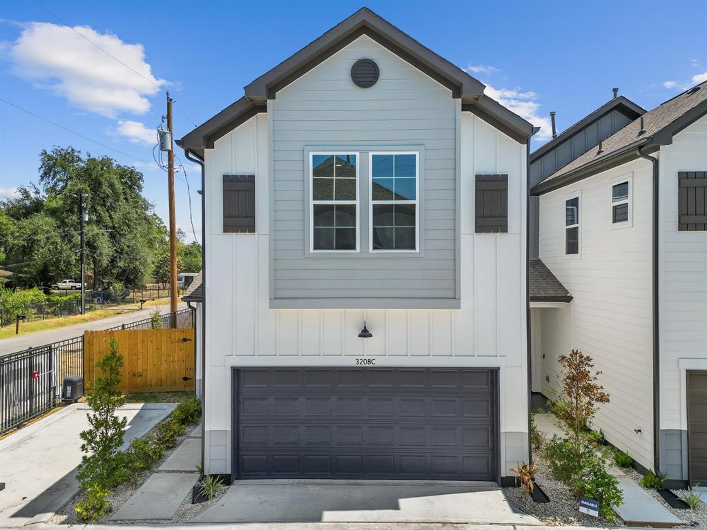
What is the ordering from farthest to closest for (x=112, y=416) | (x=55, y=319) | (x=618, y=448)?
(x=55, y=319), (x=618, y=448), (x=112, y=416)

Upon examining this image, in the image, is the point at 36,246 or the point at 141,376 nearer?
the point at 141,376

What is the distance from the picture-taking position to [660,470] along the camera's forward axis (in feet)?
20.3

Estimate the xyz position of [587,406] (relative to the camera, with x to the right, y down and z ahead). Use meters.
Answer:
(3.83, 2.32, 6.23)

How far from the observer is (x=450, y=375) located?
6.56 meters

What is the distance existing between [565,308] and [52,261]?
4189cm

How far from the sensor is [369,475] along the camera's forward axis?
658 centimetres

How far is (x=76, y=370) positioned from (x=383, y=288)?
10.5 meters

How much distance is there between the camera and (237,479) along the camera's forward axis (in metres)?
6.56

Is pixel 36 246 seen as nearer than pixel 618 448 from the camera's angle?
No

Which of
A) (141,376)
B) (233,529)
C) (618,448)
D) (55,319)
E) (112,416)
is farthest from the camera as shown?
(55,319)

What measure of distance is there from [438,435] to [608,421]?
3905mm

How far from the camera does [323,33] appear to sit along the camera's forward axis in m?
6.13

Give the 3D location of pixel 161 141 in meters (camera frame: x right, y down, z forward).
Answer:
(-6.90, -4.45, 13.63)

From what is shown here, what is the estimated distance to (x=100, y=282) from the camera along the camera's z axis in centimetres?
3612

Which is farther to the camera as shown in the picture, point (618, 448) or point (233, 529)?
point (618, 448)

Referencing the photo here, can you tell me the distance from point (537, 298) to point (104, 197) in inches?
1537

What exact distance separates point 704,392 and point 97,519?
967cm

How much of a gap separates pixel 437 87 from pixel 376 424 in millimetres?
5820

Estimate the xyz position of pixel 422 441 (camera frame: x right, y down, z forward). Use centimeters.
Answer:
(120, 305, 657)

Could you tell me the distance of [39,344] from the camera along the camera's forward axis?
17875mm

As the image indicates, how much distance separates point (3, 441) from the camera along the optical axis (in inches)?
315

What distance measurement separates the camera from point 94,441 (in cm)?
584
